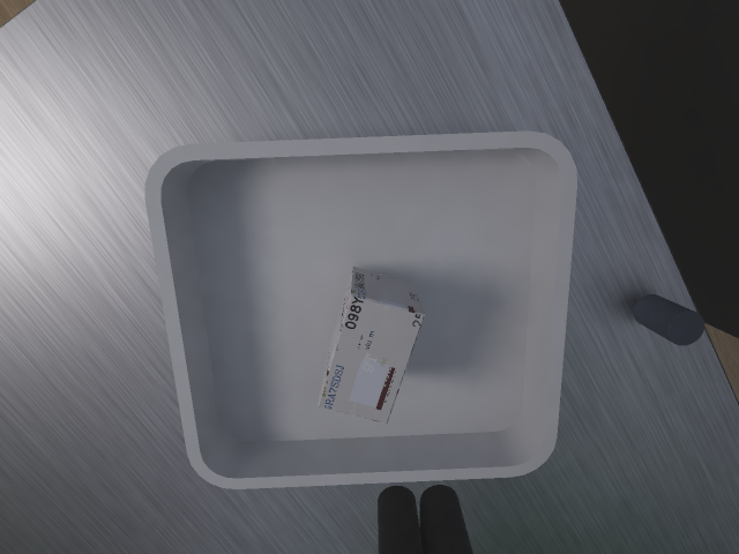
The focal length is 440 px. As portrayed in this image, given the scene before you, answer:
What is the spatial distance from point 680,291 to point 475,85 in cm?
18.1

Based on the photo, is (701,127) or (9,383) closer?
(9,383)

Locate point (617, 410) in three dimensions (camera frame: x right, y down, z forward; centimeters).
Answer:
(16.6, 9.0, 29.3)

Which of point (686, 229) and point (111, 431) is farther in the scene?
point (686, 229)

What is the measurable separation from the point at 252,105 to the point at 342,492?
0.26 meters

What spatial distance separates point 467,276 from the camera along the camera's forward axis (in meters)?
0.26

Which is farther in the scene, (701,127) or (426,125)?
(701,127)

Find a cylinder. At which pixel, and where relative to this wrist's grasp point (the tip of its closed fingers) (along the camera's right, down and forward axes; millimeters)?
(669,320), offset (155, -37, 131)

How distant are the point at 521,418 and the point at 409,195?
0.535ft

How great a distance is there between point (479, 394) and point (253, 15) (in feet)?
0.85

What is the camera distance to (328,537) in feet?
1.03

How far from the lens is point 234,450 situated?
0.919 feet

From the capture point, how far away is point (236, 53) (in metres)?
0.23

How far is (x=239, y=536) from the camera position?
0.31 metres

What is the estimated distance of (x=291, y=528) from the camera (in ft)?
1.02

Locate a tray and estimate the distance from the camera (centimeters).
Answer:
[290,276], 26.2 centimeters

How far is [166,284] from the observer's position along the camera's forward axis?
0.23m

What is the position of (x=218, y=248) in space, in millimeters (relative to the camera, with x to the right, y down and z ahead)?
(-89, -17, 258)

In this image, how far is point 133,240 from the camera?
0.26 metres
